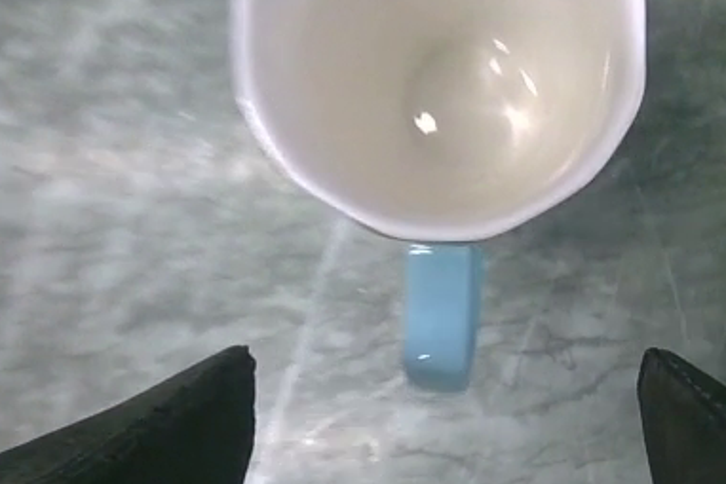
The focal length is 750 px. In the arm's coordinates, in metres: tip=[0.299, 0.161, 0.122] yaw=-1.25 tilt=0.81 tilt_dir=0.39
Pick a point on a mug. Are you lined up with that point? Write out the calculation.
Mug: at (439, 31)
Where the gripper would land, going straight down: (453, 355)
Error right in the picture ≈ -0.014 m
Error up in the picture ≈ 0.092 m
Picture right, in the arm's axes = (cos(yaw), sin(yaw)) = (cos(-1.25), sin(-1.25)) = (0.315, -0.949)
Picture up, in the arm's axes = (-sin(yaw), cos(yaw)) = (0.949, 0.315)
Move = error right × picture right + error up × picture up = -0.014 × (0.315, -0.949) + 0.092 × (0.949, 0.315) = (0.083, 0.042) m
Target = tip + move = (0.299, 0.161) + (0.083, 0.042) = (0.382, 0.203) m
Distance to move = √(0.083² + 0.042²) = 0.093 m
Lined up (within 0.02 m)? 0.093 ≥ 0.02, so no
